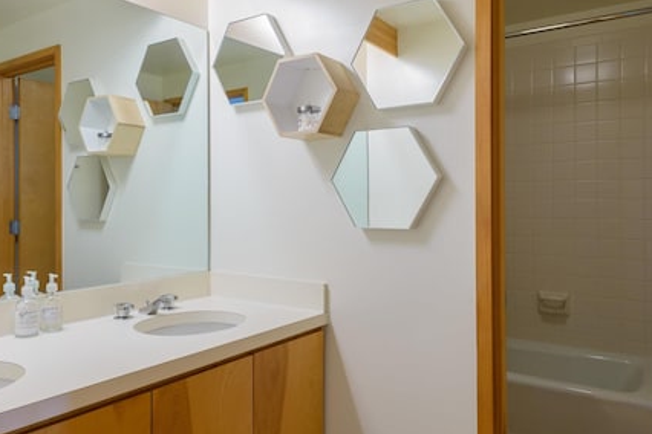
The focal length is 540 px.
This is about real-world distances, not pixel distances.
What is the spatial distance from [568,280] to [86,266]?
257 centimetres

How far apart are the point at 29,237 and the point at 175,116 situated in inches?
29.2

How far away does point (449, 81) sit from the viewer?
1641 millimetres

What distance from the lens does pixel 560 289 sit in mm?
3176

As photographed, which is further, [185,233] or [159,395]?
[185,233]

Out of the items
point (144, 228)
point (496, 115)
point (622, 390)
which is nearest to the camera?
point (496, 115)

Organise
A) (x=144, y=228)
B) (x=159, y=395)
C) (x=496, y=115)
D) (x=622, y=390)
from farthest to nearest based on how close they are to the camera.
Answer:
1. (x=622, y=390)
2. (x=144, y=228)
3. (x=496, y=115)
4. (x=159, y=395)

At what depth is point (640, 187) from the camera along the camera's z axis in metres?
2.94

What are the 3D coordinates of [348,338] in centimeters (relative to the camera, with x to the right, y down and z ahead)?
(7, 41, 187)

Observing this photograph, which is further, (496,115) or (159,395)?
(496,115)

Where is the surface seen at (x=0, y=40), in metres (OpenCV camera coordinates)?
(-0.97, -0.53, 1.50)

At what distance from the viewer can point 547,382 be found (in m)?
2.59

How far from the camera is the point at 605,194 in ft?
9.94

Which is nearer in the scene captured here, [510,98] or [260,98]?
[260,98]

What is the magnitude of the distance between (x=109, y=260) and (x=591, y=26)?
2736 millimetres

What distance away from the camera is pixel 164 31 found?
200 centimetres

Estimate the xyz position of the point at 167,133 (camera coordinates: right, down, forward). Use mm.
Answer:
(-630, -331, 2069)

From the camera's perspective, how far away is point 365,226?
1.80 m

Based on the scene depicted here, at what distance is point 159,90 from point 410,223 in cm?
110

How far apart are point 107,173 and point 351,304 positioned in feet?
3.24

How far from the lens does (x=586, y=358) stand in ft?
10.0

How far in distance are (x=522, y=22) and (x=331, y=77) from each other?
6.42ft

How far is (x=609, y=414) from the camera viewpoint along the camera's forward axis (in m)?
2.40
